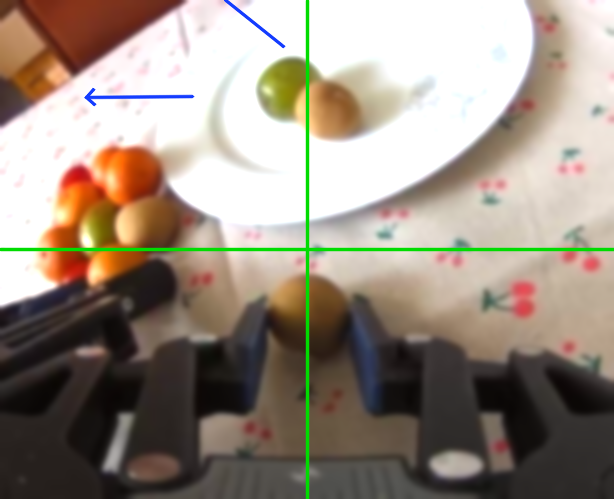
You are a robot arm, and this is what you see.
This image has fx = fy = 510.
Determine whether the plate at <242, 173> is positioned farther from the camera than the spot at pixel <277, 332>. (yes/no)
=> yes
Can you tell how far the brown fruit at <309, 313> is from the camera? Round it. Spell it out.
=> fourteen centimetres
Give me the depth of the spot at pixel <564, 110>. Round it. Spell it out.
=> nineteen centimetres
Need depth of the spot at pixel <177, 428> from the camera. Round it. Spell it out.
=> seven centimetres
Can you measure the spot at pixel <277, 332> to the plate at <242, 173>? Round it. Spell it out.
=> eleven centimetres
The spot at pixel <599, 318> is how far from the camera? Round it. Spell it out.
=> fourteen centimetres
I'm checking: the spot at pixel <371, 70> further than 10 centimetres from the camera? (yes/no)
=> yes
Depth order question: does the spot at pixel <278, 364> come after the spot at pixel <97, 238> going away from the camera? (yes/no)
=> no
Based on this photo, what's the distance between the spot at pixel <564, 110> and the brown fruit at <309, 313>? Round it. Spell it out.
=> thirteen centimetres
